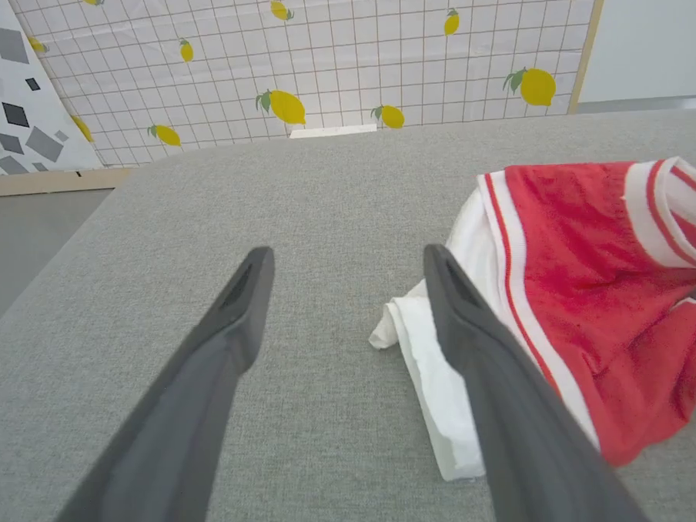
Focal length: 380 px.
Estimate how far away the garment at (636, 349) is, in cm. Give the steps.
Real size ~ 13.8 cm
Edges: (636, 163), (636, 455)
Size in pixels = 455 - 163 = 292 px
Distance = focal length * real size / size in pixels = 380 * 13.8 / 292 = 18.0 cm
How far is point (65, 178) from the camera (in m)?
1.14
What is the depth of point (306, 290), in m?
0.25
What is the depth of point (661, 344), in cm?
16.9
